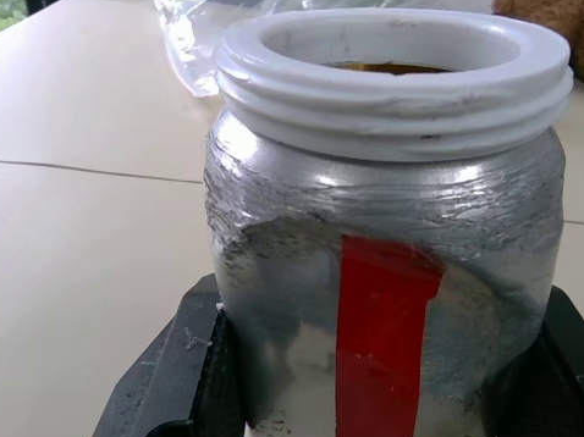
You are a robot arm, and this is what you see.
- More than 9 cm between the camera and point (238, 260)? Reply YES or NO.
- NO.
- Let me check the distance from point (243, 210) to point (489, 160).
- 3.0 cm.
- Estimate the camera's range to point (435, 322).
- 5.7 cm.
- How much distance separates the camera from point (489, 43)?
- 6.9 cm.
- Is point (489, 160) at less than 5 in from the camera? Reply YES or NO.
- YES.
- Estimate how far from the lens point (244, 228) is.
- 6.1 cm.
